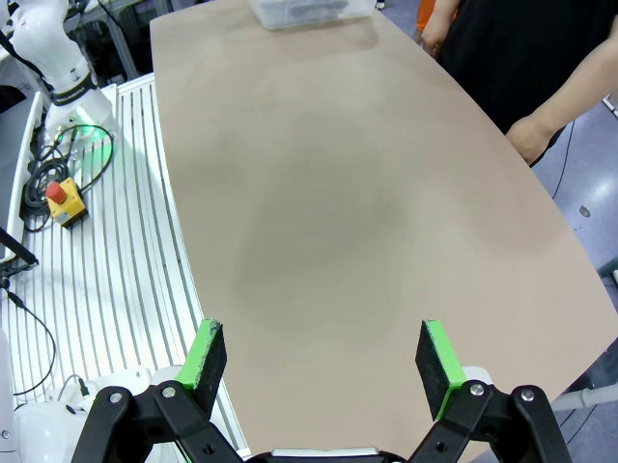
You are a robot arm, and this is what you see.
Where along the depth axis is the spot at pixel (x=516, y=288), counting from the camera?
43.9 cm

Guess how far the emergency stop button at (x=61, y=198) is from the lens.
59.4 cm

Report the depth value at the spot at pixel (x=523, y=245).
47.1 cm

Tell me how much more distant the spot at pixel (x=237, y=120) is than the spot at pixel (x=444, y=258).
11.9 cm

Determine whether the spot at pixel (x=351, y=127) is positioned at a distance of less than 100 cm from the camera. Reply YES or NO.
YES

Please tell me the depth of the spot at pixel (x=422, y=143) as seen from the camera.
55.8 cm

